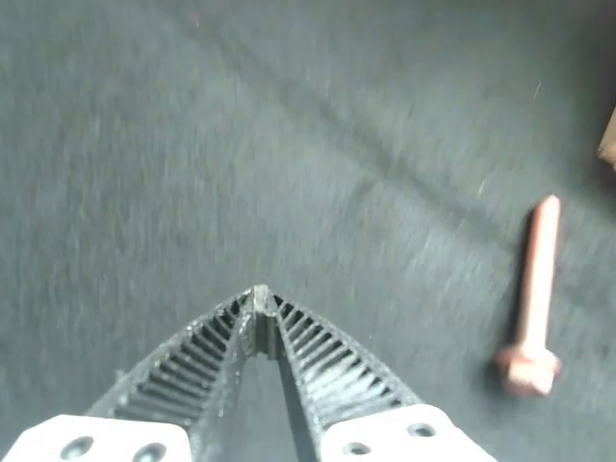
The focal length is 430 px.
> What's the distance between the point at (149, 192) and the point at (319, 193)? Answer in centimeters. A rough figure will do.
6 cm or so.
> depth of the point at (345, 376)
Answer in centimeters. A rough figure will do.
About 9 cm from the camera.
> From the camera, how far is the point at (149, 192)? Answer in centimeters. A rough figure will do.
15 cm, roughly.
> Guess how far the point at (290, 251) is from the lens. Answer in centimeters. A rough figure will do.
15 cm from the camera.
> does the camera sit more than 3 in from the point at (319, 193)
Yep.
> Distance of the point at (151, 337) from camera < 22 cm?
Yep.
